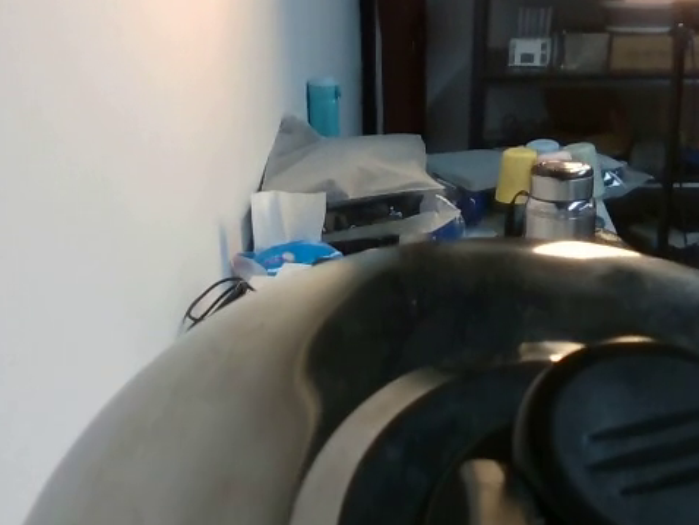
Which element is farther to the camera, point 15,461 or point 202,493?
point 15,461

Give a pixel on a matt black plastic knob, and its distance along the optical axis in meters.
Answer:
[657,455], 0.146 meters

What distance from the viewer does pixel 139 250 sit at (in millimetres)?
901

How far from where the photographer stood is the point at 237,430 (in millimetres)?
191

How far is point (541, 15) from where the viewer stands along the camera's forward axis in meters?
3.250

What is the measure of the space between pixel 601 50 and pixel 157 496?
3274 mm

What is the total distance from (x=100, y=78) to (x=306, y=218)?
2.395 ft

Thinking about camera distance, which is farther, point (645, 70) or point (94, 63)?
point (645, 70)

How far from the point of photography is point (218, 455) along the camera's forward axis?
186 mm

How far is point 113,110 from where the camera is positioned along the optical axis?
0.838 metres

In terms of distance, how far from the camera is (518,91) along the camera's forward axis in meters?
3.367

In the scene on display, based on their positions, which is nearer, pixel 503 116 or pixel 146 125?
pixel 146 125

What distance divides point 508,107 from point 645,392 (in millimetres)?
3340

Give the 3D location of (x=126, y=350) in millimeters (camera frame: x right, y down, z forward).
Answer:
(-222, 87, 866)

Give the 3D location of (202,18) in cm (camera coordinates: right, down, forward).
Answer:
(-18.4, -30.5, 111.7)

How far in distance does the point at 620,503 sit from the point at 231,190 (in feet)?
3.720

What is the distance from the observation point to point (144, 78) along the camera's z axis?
917mm

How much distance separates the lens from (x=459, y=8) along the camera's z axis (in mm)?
3289
